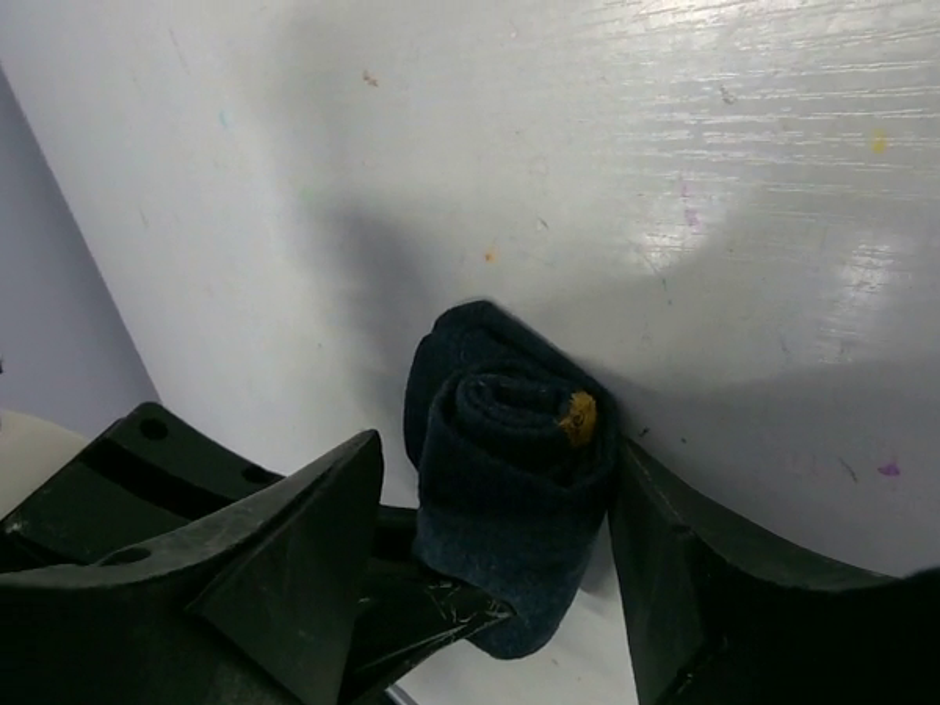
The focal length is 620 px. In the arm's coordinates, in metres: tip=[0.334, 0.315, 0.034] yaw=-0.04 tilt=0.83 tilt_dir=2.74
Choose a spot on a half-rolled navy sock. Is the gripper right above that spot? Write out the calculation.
Half-rolled navy sock: at (509, 426)
Going straight down, the gripper lands at: (491, 449)
Error right in the picture ~ 0.008 m
Error up in the picture ~ 0.012 m
Picture right, in the arm's axes = (cos(yaw), sin(yaw)) = (cos(-0.04), sin(-0.04)) = (0.999, -0.040)
Picture up, in the arm's axes = (-sin(yaw), cos(yaw)) = (0.040, 0.999)
Move = error right * picture right + error up * picture up = 0.008 * (0.999, -0.040) + 0.012 * (0.040, 0.999) = (0.008, 0.012) m
New position = tip + move = (0.334, 0.315) + (0.008, 0.012) = (0.342, 0.327) m
Length of the move = sqrt(0.008**2 + 0.012**2) = 0.014 m
Lined up (within 0.02 m)? 0.014 < 0.02, so yes
